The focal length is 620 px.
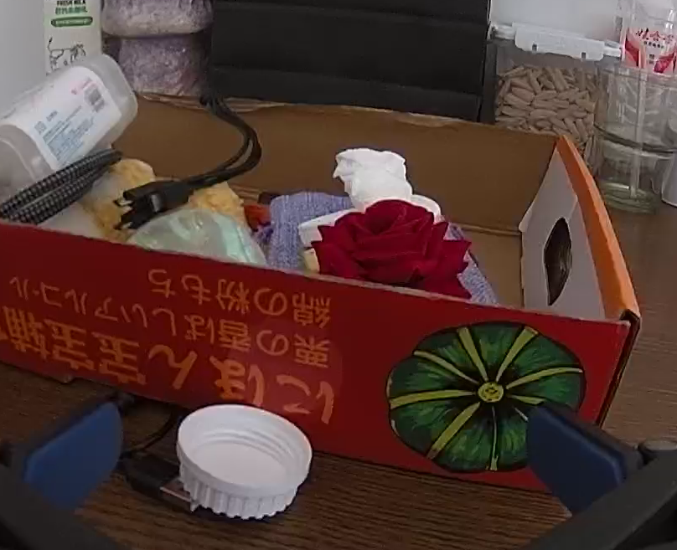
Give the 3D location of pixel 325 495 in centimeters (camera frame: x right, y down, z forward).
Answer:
(-0.4, 7.0, 19.1)

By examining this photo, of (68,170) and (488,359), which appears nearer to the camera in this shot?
(488,359)

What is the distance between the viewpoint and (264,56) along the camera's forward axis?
54.5 centimetres

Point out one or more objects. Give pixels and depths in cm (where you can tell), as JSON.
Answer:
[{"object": "seed jar", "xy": [547, 89], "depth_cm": 49.5}, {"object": "red cardboard box", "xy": [191, 323], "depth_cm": 19.2}, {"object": "glass", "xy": [643, 139]}, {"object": "small black USB plug", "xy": [157, 478], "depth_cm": 18.2}, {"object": "black cable", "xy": [233, 164]}, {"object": "white tissue", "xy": [371, 172], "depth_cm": 26.7}]

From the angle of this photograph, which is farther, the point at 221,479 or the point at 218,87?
the point at 218,87

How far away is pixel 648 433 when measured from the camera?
0.224 meters

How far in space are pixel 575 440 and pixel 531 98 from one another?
453 millimetres

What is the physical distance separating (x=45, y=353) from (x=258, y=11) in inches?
16.18

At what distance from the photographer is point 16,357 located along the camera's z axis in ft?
0.743

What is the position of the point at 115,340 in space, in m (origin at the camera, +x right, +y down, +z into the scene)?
(-0.077, 0.023, 0.205)

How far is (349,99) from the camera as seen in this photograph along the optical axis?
54.0 centimetres

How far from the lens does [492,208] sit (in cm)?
38.4

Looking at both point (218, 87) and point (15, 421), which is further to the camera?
point (218, 87)

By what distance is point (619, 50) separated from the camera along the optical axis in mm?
472

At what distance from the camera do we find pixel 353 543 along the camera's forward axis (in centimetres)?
17.4

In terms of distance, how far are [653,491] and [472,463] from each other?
0.408ft

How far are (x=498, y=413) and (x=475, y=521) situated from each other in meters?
0.037

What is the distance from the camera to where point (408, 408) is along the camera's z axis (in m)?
0.188
